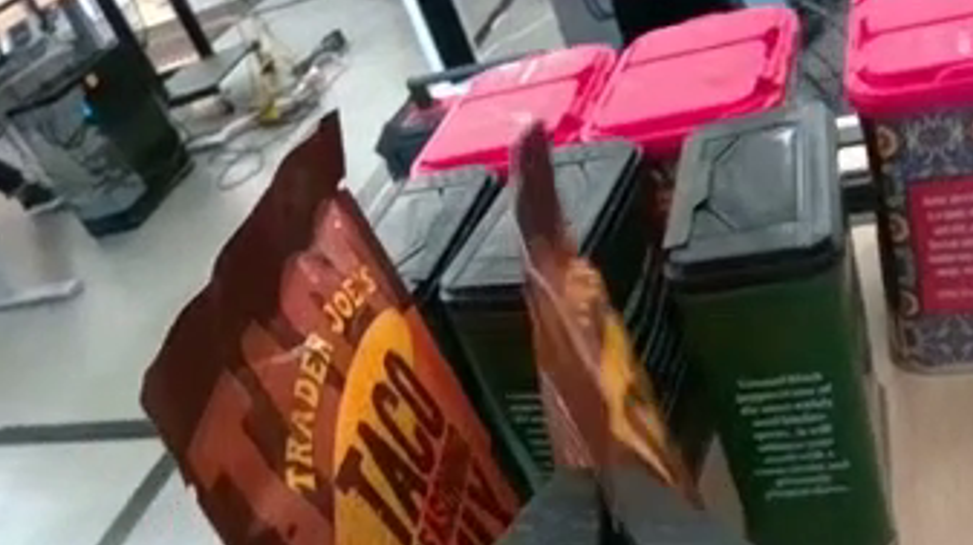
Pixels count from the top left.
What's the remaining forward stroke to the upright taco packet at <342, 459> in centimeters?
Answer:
3.3 centimetres
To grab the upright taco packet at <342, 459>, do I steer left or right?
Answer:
left
